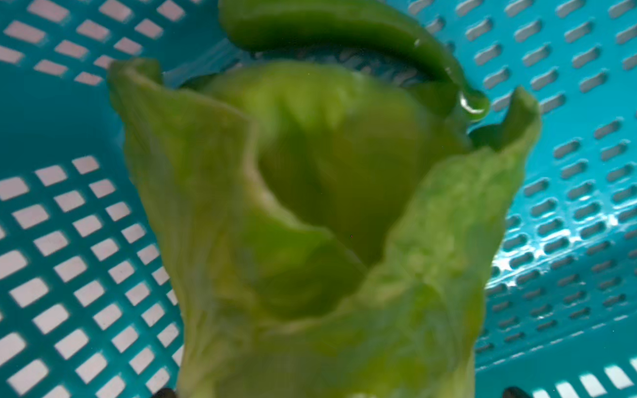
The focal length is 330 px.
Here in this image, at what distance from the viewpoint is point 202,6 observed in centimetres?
12.9

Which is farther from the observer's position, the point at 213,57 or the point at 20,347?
the point at 213,57

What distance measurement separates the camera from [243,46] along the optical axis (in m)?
0.12

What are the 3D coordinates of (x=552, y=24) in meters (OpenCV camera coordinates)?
(0.086, -0.060, 0.119)

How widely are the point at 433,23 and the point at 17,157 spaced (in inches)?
6.27

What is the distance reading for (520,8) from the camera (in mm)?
120

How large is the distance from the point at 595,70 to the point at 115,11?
171 millimetres

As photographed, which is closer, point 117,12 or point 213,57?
point 117,12

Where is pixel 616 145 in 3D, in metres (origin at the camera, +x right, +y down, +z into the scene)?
(0.120, -0.020, 0.125)

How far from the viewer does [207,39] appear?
0.14 metres

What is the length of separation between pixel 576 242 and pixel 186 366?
15.9cm

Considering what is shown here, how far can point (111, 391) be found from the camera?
0.12 metres

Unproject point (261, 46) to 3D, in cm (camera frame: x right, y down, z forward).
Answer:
(-2.0, -5.1, 12.3)

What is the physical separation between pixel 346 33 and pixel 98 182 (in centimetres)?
11.8

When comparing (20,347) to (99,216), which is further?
(99,216)

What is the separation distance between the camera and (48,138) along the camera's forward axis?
13.4 centimetres

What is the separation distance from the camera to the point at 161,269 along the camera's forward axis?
0.515 ft

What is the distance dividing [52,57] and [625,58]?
203 millimetres

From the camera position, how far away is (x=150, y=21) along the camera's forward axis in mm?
127

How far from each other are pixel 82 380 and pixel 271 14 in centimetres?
13.6

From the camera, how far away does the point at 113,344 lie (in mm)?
130
